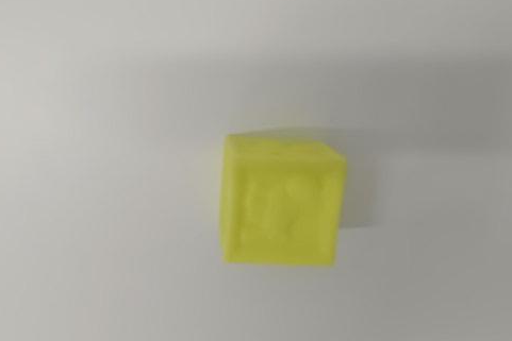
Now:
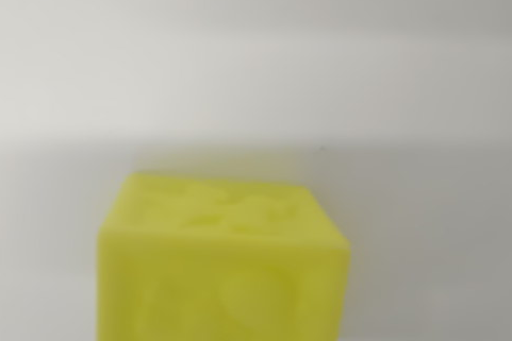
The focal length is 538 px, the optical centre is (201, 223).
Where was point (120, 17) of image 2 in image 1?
[223, 51]
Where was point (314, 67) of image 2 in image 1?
[325, 75]
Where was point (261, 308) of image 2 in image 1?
[304, 192]
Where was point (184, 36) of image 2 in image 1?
[256, 60]
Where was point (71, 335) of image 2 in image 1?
[190, 228]
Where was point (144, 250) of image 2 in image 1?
[250, 164]
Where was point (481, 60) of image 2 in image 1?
[414, 69]
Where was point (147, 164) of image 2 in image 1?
[235, 129]
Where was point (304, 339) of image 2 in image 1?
[325, 207]
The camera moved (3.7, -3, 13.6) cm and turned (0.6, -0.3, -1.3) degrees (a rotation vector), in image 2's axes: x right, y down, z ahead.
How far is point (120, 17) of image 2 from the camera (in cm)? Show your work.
Match in image 1: (223, 51)
Lens distortion: small
Corrected for the turn = (223, 51) rotated by (-0.6, 0.3, 1.3) degrees = (230, 58)
Disparity in x = 230 − 120 = 110 px
Pixels from centre = 230 − 201 = 29 px
Depth = (focal length × move right − pixels from centre × move ahead) / disparity = (538 × 3.7 − 29 × 13.6) / 110 = (1990.6 − 394.4) / 110 = 1596.2 / 110 = 14.5 cm
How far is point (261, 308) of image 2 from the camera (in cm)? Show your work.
Match in image 1: (304, 192)
Lens distortion: small
Corrected for the turn = (304, 192) rotated by (-0.6, 0.3, 1.3) degrees = (307, 200)
Disparity in y = 200 − 308 = -108 px
Pixels from centre = 200 − 223 = -23 px
Depth = (focal length × move down − pixels from centre × move ahead) / disparity = (538 × (-3) − (-23) × 13.6) / (-108) = (-1614 − (-312.8)) / (-108) = -1301.2 / (-108) = 12.0 cm
